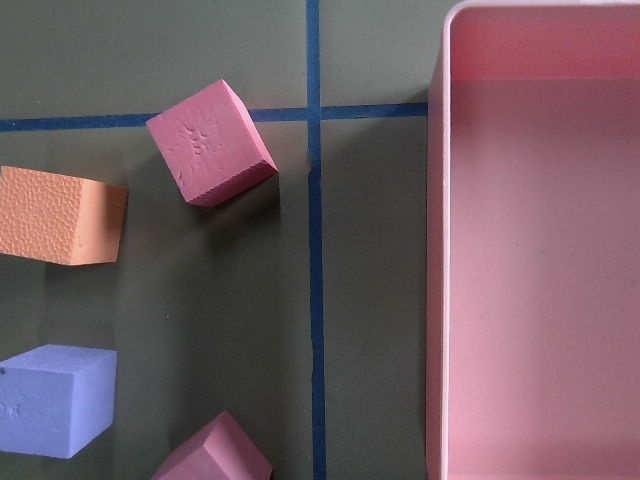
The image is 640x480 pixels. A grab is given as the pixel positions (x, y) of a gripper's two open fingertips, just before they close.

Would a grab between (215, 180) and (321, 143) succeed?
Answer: No

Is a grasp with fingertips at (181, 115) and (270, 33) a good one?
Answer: No

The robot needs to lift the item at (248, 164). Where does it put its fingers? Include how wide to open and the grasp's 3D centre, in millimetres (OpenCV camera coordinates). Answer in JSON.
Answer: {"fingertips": [[169, 175], [267, 123]], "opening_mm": 82, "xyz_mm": [-75, -65, 336]}

